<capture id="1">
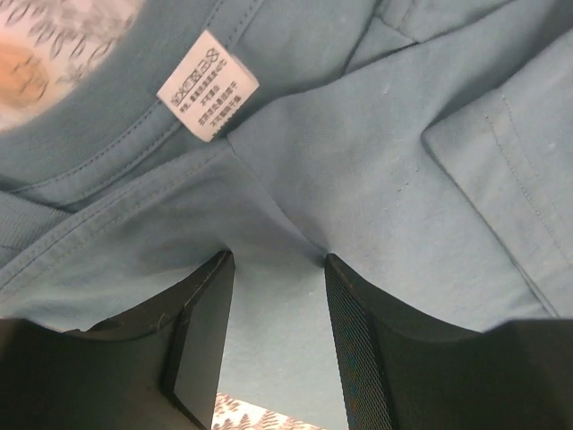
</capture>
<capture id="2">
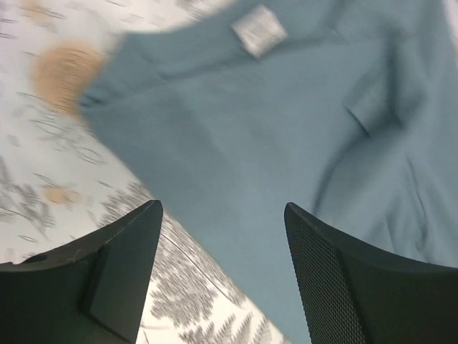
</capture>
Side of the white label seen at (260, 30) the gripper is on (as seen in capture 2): left
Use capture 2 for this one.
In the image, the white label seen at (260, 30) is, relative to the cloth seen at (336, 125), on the left.
